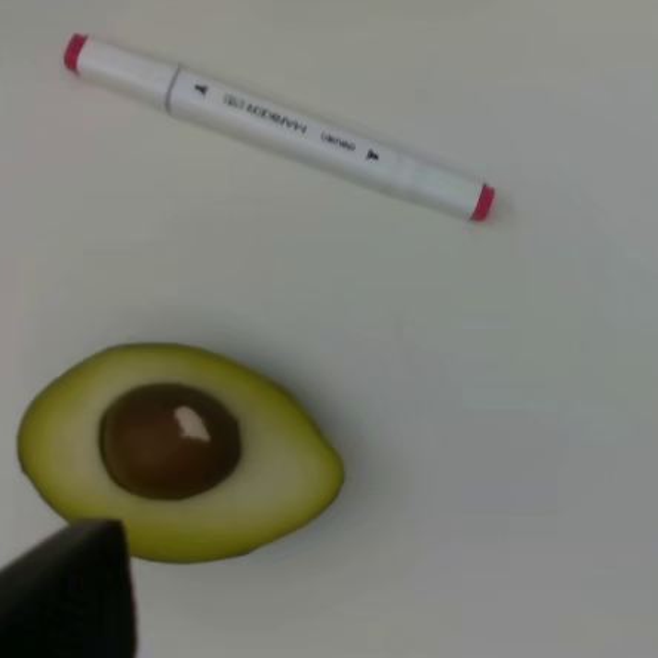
Depth reading at the marker? Use a full sentence.

The camera is separated from the marker by 32.9 centimeters.

How wide does the marker measure? Use a full sentence.

The width across the marker works out to 1.7 centimeters.

How long is the marker in reality? Use a full sentence.

Physically, the marker is about 16.0 centimeters in length.

